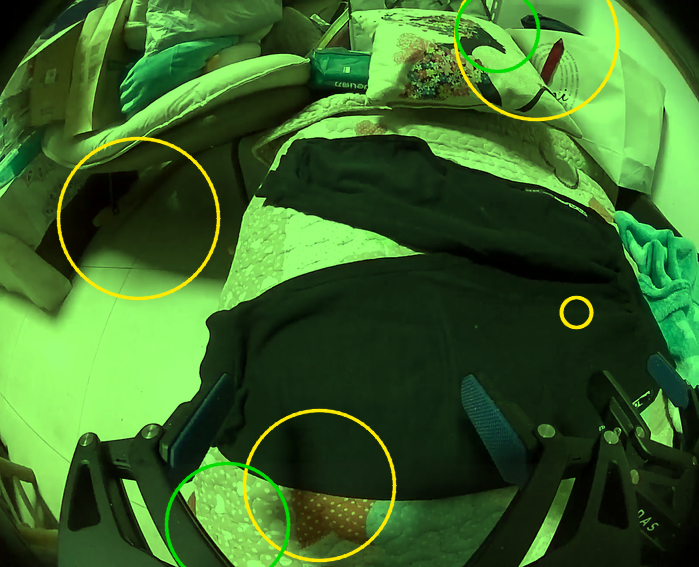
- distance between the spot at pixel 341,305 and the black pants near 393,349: 5cm
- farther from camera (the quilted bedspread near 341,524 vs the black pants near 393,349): The black pants
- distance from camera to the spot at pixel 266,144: 37cm
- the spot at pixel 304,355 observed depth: 17cm
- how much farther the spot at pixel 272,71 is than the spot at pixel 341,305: 10cm
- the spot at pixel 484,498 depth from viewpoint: 12cm
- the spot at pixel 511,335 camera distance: 18cm
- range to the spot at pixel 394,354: 17cm
